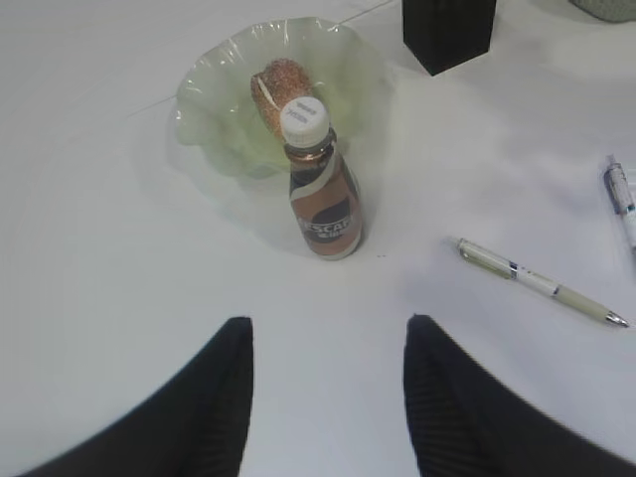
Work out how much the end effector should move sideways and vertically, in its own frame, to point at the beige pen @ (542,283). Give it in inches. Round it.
7 to the right, 4 down

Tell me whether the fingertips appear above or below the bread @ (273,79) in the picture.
below

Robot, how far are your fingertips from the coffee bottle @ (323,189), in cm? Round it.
24

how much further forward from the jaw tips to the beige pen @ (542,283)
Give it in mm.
249

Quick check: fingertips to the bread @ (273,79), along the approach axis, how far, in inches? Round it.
16

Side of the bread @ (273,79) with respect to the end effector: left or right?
left

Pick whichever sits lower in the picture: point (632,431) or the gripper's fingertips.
point (632,431)

